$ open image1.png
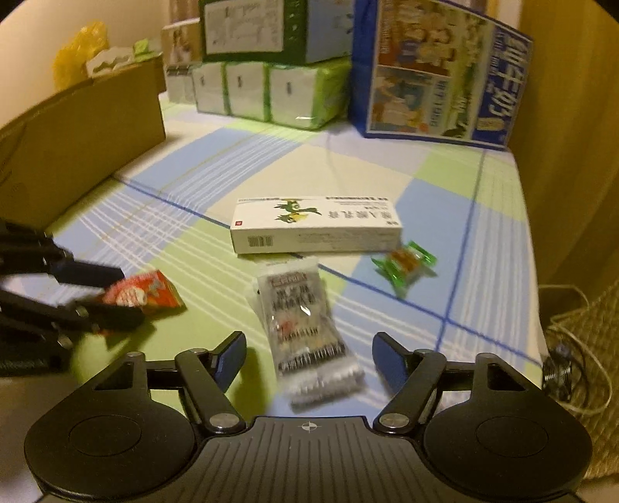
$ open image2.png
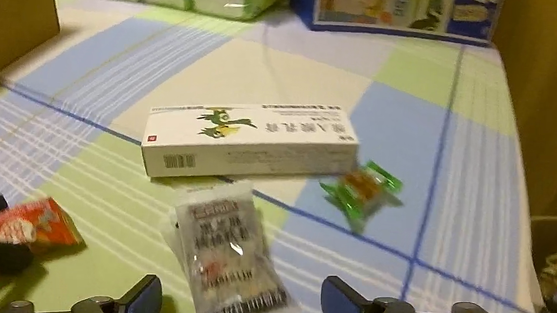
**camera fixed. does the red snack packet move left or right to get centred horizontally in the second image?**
right

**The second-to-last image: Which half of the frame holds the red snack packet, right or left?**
left

